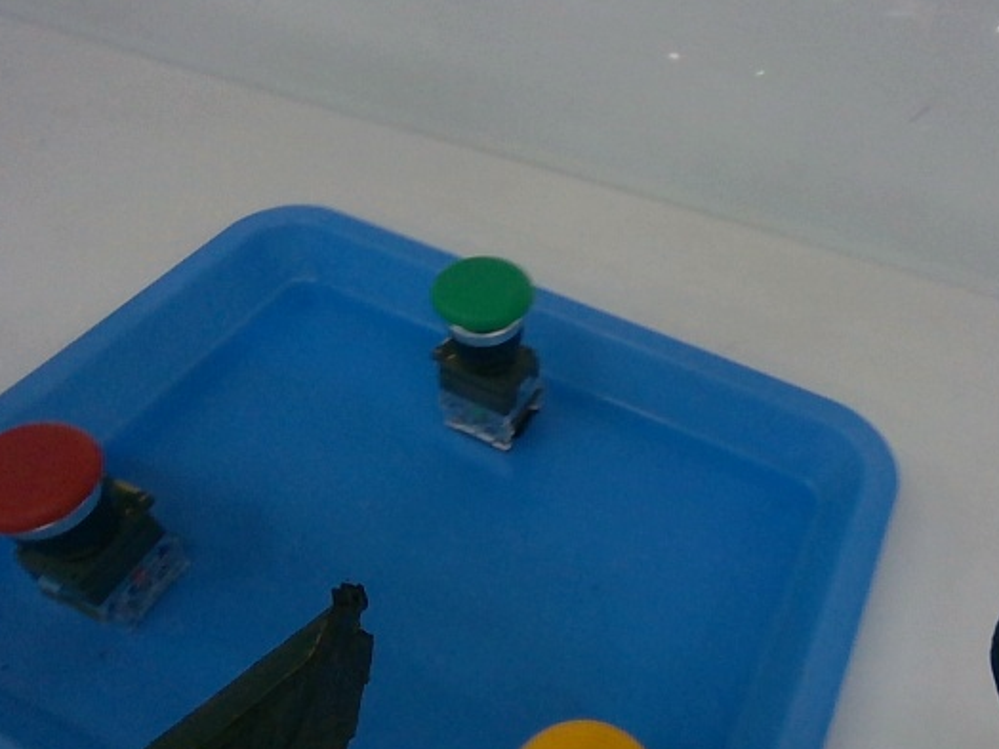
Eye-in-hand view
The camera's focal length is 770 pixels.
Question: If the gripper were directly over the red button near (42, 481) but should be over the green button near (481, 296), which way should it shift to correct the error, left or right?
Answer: right

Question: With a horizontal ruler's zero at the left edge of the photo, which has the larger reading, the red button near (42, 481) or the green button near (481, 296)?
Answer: the green button

